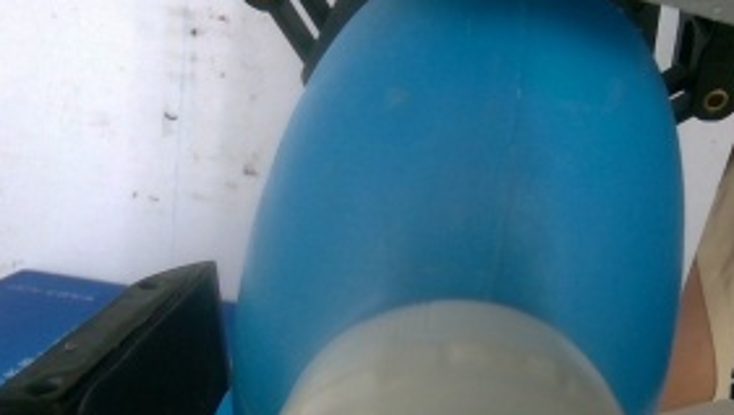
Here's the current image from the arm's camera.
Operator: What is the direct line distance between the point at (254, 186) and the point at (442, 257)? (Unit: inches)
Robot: 10.2 in
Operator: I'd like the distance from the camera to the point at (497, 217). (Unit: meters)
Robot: 0.079 m
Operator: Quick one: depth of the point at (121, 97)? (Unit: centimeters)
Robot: 32.3 cm
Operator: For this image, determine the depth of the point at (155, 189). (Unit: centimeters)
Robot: 33.3 cm
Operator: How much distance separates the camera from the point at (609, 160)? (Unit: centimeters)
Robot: 8.1 cm
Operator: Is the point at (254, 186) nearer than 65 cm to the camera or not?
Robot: yes
